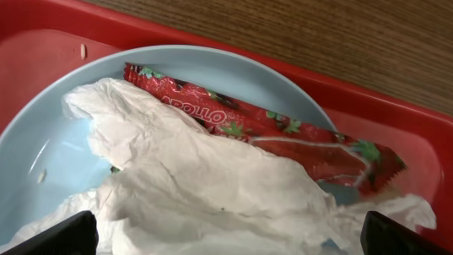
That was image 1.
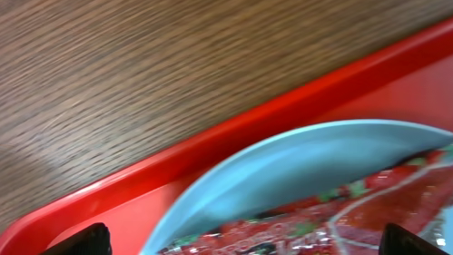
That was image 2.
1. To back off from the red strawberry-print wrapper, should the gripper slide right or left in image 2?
Left
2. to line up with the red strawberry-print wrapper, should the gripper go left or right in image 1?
Right
